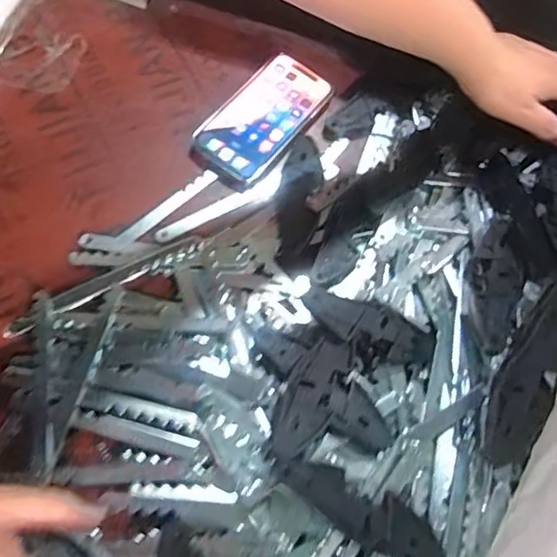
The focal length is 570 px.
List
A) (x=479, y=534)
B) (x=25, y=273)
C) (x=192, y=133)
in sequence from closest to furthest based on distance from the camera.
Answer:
(x=479, y=534) < (x=25, y=273) < (x=192, y=133)

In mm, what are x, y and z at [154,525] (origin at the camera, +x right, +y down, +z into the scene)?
(-91, 180, 425)

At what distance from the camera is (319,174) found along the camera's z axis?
52.2 centimetres

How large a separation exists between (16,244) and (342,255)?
275 mm

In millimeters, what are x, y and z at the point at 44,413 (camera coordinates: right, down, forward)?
(-171, 99, 422)

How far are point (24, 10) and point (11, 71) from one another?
0.248 feet

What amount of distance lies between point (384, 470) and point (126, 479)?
18.7 centimetres

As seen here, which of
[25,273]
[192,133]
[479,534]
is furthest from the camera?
[192,133]

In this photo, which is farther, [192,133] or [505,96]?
[192,133]

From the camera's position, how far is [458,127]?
0.55 metres

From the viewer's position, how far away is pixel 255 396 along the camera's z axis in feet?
1.42

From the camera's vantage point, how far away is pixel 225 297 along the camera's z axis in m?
0.47

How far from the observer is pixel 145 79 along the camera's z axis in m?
0.55

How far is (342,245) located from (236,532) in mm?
237

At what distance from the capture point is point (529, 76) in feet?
1.48

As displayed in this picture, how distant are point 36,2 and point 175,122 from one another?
197mm

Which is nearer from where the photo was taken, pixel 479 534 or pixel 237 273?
pixel 479 534

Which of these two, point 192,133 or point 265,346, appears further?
point 192,133

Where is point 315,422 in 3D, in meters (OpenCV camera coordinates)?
(0.026, 0.103, 0.415)

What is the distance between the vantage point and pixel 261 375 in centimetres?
44.0

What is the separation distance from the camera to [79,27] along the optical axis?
55.7cm

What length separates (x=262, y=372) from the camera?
44.1 cm

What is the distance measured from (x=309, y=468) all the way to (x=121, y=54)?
0.42 meters
